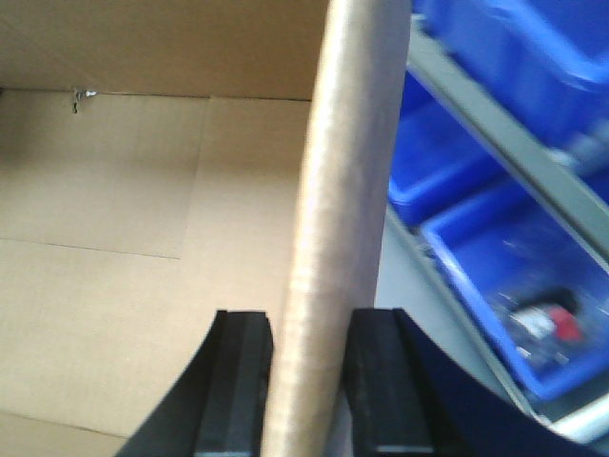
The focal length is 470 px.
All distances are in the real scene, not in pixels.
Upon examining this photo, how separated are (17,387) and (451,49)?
0.65m

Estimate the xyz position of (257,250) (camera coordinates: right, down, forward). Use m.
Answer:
(-0.031, 0.026, 0.316)

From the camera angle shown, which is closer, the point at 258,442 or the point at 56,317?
the point at 258,442

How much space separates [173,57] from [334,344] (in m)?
0.25

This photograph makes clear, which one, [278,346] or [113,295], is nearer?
[278,346]

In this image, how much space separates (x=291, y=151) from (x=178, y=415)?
27.5cm

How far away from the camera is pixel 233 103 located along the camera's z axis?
0.34m

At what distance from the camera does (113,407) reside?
324 mm

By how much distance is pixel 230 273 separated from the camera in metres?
0.32

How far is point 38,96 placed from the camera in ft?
1.23

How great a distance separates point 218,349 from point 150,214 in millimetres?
260

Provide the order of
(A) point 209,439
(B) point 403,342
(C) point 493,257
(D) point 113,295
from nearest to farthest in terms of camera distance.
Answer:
(A) point 209,439
(B) point 403,342
(D) point 113,295
(C) point 493,257

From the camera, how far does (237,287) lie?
30.2cm

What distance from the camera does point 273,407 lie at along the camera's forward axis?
9.0 cm

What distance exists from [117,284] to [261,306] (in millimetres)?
97

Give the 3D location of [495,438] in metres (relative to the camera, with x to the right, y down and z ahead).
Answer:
(0.027, 0.032, 0.067)

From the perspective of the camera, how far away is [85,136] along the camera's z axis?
1.218 feet

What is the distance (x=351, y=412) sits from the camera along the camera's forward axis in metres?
0.10

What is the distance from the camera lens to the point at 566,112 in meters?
0.52

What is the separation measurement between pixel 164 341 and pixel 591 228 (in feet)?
1.46

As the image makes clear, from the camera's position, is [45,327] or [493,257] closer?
[45,327]

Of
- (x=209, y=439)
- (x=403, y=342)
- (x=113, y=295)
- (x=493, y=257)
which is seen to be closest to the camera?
(x=209, y=439)

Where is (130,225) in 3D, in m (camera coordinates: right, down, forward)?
(-0.127, 0.010, 0.349)
